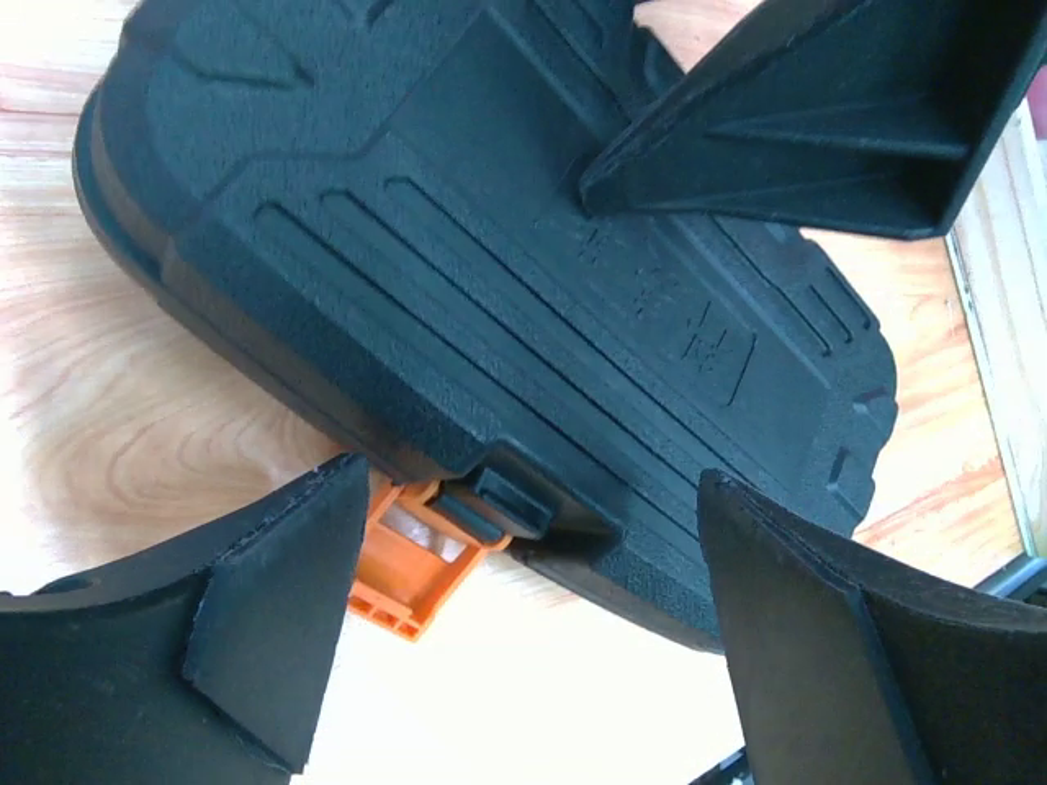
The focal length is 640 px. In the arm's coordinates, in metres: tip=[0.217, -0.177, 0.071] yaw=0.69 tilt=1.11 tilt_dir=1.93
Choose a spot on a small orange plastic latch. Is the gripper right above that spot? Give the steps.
Small orange plastic latch: pixel (416, 556)
Going straight down, the gripper lands at: (530, 477)
Error right in the picture ≈ -0.009 m
Error up in the picture ≈ -0.022 m
Picture right, in the arm's axes = (cos(yaw), sin(yaw)) = (cos(0.69), sin(0.69)) = (0.771, 0.637)
Picture up, in the arm's axes = (-sin(yaw), cos(yaw)) = (-0.637, 0.771)
Move = error right × picture right + error up × picture up = -0.009 × (0.771, 0.637) + (-0.022) × (-0.637, 0.771) = (0.007, -0.023) m
Goal = tip + move = (0.217, -0.177) + (0.007, -0.023) = (0.224, -0.200) m
Distance to move = √(0.007² + (-0.023)²) = 0.024 m
Lined up (within 0.02 m)? 0.024 ≥ 0.02, so no
